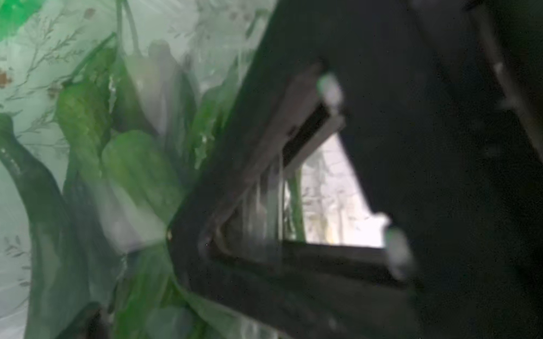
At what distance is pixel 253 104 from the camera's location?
0.207ft

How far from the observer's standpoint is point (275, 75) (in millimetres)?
58

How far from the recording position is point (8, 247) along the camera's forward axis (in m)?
0.18

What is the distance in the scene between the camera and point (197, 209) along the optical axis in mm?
81

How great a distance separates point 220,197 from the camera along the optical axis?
0.251 feet

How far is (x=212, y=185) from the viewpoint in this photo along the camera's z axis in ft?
0.25

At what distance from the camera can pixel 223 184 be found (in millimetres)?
74

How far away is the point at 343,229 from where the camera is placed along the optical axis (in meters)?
0.18
